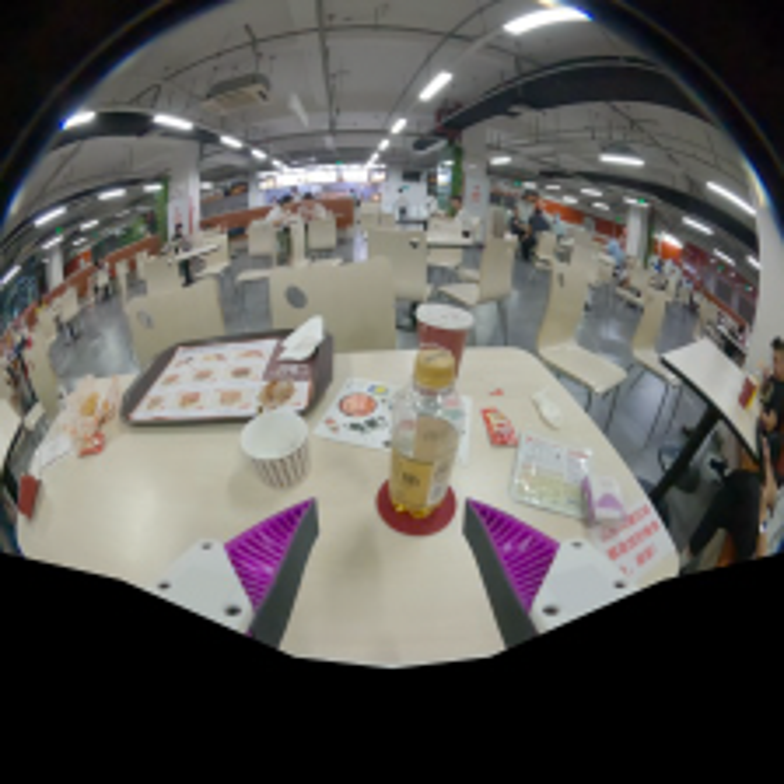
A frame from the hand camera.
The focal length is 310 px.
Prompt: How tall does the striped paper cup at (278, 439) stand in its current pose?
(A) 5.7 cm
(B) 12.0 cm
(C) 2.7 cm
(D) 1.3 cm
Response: A

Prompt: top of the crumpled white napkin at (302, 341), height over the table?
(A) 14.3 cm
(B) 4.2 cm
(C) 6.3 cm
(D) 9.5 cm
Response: B

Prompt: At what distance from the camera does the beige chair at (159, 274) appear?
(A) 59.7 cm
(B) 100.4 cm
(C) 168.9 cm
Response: C

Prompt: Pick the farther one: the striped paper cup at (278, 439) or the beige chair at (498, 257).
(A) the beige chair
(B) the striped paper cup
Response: A

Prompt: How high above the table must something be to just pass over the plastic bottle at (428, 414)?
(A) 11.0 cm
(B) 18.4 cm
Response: B

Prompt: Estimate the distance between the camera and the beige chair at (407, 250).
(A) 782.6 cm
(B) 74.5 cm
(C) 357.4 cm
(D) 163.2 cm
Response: D

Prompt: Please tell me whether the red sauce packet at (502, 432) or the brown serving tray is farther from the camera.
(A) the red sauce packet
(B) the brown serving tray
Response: B

